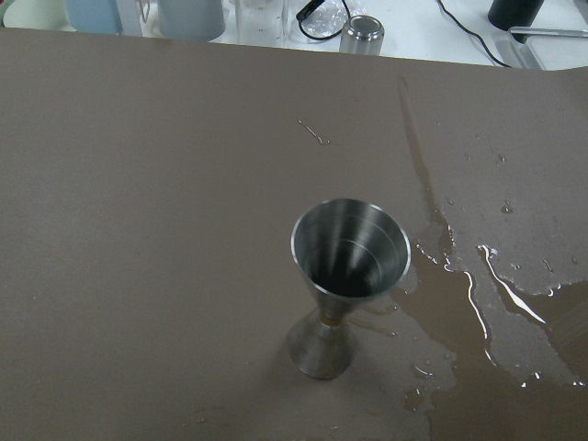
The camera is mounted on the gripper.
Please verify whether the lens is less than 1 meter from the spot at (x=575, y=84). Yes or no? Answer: yes
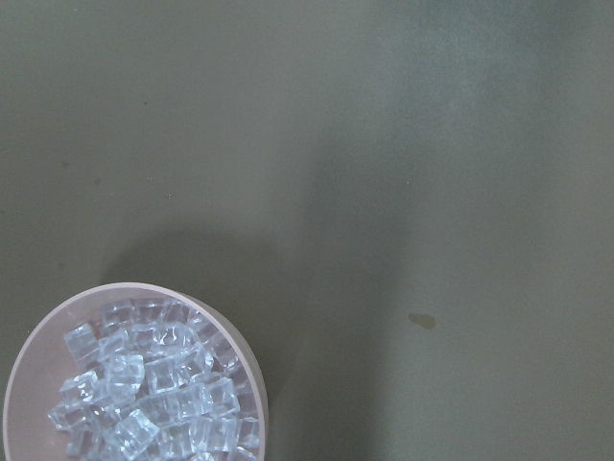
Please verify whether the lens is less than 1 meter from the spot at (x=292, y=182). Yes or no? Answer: yes
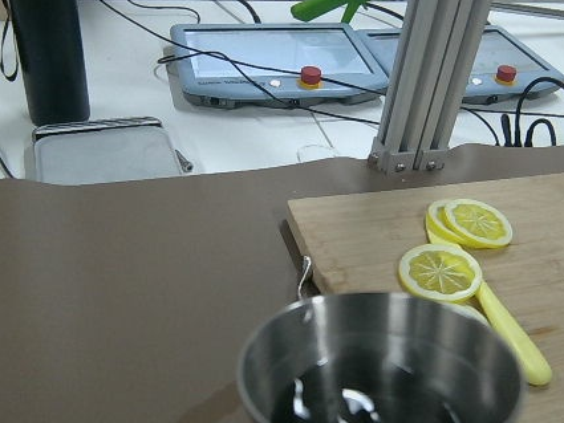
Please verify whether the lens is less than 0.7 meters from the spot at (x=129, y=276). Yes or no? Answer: yes
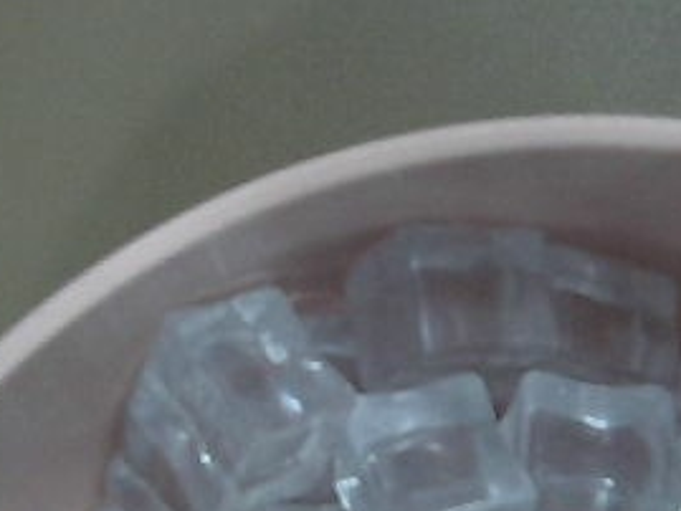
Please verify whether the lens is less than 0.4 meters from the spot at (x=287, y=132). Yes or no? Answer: yes
